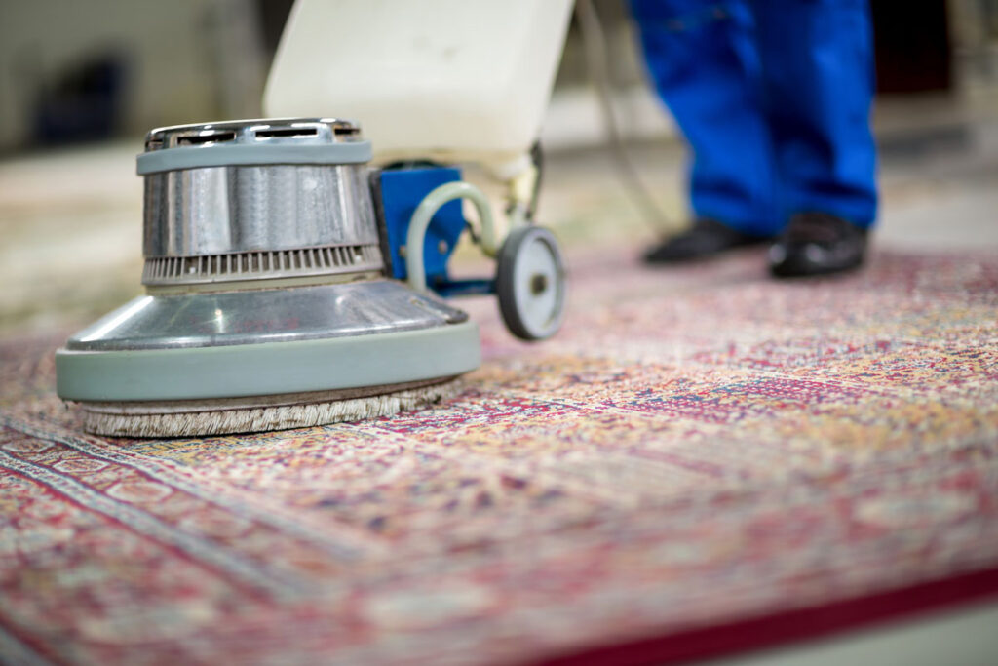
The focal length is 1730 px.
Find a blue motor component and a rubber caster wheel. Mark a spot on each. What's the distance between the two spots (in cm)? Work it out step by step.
Blue motor component: at (402, 211), depth ≈ 204.3 cm
Rubber caster wheel: at (531, 283), depth ≈ 210.7 cm
Gap in the image plane ≈ 17.5 cm
Depth gap = 210.7 - 204.3 = 6.4 cm
Distance = sqrt(gap in the image plane^2 + depth gap^2) = sqrt(17.5^2 + 6.4^2) = 18.6 cm
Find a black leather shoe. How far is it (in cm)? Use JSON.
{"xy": [700, 243], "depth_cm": 309.6}
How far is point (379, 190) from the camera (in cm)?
201.8
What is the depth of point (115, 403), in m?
1.87
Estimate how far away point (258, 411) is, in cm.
185.1
